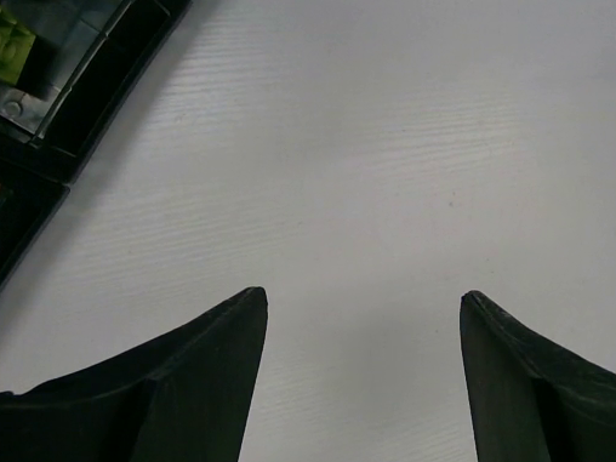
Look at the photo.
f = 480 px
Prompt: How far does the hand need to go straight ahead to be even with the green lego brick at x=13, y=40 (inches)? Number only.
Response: 6.1

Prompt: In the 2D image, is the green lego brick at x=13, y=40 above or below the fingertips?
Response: above

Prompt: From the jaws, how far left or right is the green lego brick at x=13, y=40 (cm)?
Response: left: 18.5

